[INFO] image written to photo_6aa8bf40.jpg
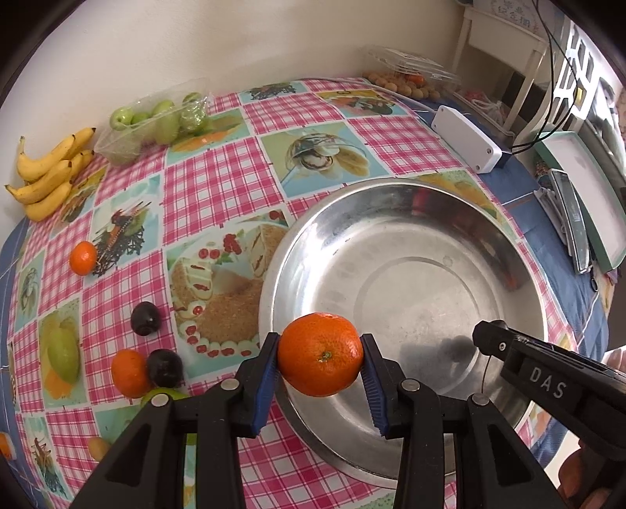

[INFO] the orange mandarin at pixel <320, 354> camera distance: 3.7 in
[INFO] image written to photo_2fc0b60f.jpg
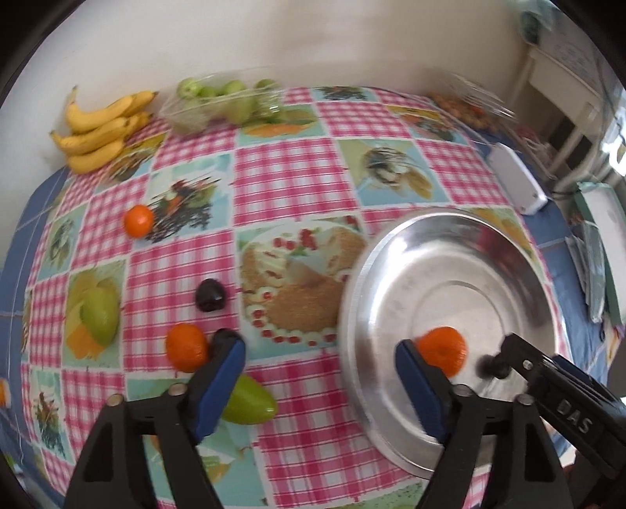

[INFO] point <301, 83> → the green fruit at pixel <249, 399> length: 19.0 in
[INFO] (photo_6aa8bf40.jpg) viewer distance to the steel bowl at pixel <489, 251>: 7.2 in
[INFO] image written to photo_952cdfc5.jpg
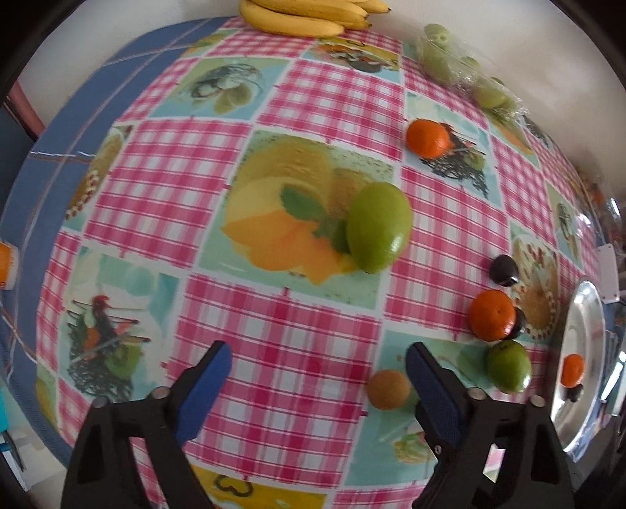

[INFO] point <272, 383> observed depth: 5.0 in
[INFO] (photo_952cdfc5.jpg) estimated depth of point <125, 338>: 4.7 in
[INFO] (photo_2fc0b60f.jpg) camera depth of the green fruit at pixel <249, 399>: 5.2 in
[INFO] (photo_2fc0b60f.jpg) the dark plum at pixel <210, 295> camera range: 6.6 in
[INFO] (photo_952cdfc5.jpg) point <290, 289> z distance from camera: 5.5 in
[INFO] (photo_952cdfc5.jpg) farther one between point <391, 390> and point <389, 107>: Point <389, 107>
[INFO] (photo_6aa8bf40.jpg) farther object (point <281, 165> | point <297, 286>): Point <281, 165>
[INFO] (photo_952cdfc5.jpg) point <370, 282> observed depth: 5.8 in
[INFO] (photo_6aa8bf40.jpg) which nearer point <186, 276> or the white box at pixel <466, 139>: Point <186, 276>
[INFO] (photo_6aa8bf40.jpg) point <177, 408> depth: 2.6 in
